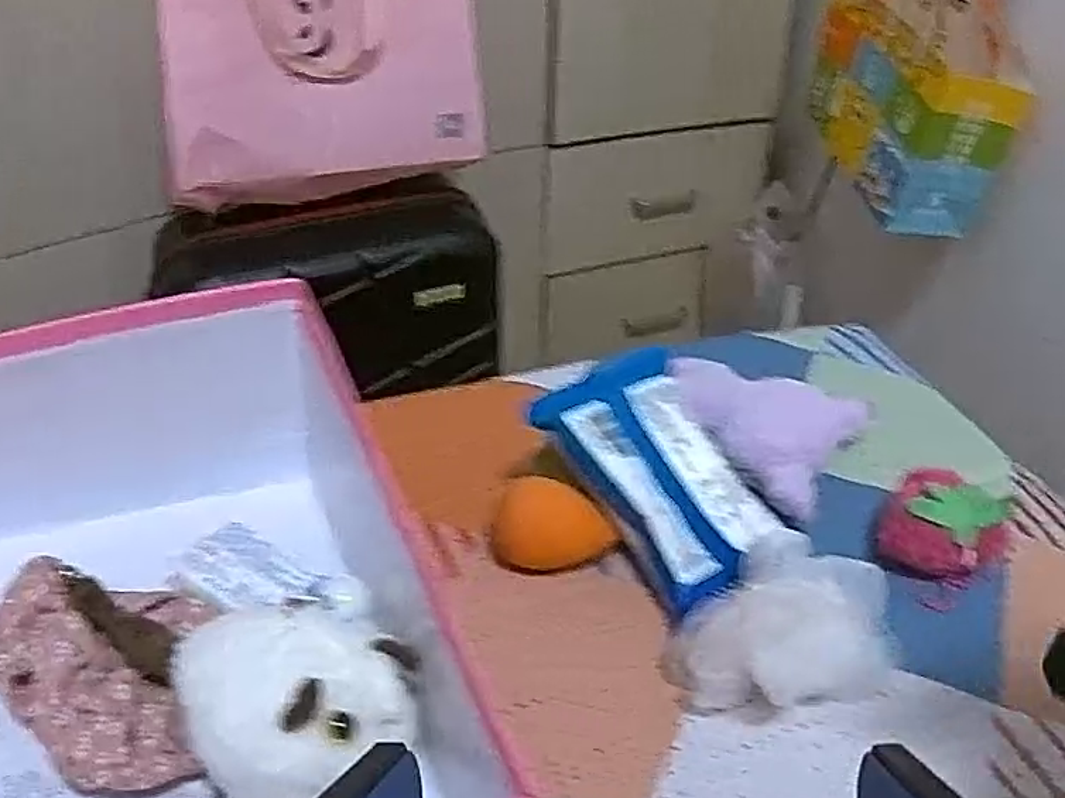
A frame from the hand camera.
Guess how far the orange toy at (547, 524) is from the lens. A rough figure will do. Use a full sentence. In camera coordinates, the orange toy at (547, 524) has a depth of 45 cm.
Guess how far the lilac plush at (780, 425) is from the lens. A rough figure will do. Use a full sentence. In camera coordinates, the lilac plush at (780, 425) has a depth of 51 cm.
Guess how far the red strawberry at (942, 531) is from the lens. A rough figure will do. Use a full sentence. In camera coordinates, the red strawberry at (942, 531) has a depth of 46 cm.
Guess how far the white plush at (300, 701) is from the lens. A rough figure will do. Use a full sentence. In camera coordinates, the white plush at (300, 701) has a depth of 32 cm.
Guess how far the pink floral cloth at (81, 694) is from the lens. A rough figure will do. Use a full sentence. In camera coordinates, the pink floral cloth at (81, 694) has a depth of 34 cm.
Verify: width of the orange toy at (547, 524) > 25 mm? yes
